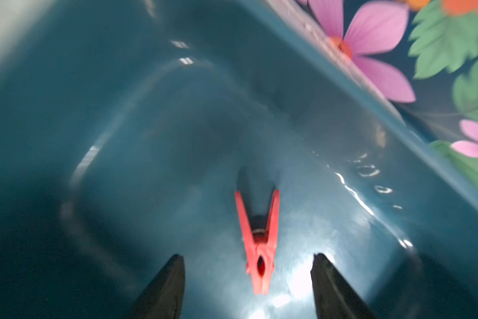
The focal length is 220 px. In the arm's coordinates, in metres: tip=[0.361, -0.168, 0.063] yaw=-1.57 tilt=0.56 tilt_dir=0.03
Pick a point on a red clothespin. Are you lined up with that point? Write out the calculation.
Red clothespin: pixel (257, 243)
Going straight down, the gripper lands at: (244, 237)
Offset right in the image: about 0.008 m
Offset up in the image: about -0.003 m
Image right, in the arm's axes = (cos(yaw), sin(yaw)) = (cos(-1.57), sin(-1.57)) = (0.001, -1.000)
Image up, in the arm's axes = (-sin(yaw), cos(yaw)) = (1.000, 0.001)
Move = offset right * image right + offset up * image up = 0.008 * (0.001, -1.000) + (-0.003) * (1.000, 0.001) = (-0.003, -0.008) m
Target = tip + move = (0.361, -0.168) + (-0.003, -0.008) = (0.358, -0.176) m
Distance to move = sqrt((-0.003)^2 + (-0.008)^2) = 0.009 m
Lined up (within 0.02 m)? 0.009 < 0.02, so yes
